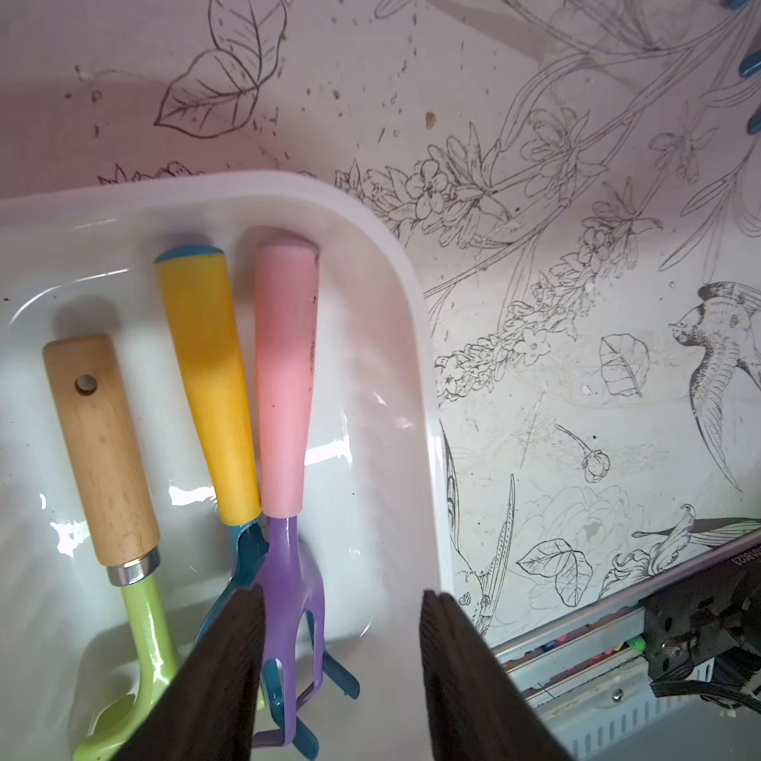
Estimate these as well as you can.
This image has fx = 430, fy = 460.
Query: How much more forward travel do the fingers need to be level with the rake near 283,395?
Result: about 75mm
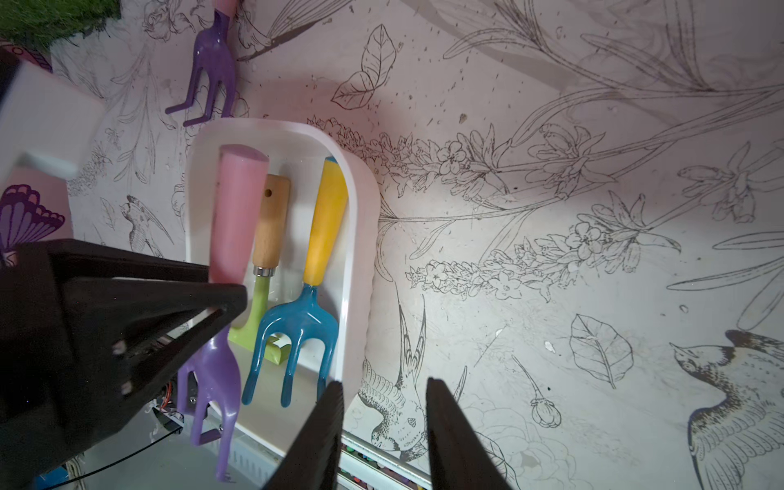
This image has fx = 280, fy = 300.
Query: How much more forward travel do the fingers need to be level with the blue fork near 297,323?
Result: about 126mm
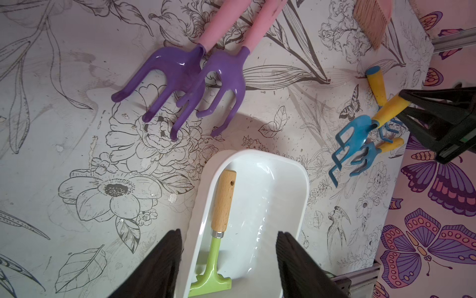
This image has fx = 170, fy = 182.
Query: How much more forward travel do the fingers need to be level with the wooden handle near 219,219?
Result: about 100mm
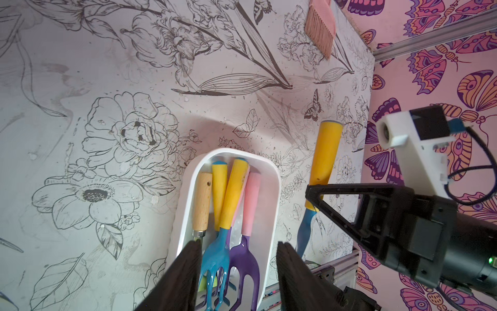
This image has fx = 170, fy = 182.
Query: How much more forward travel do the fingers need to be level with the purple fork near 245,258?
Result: about 123mm
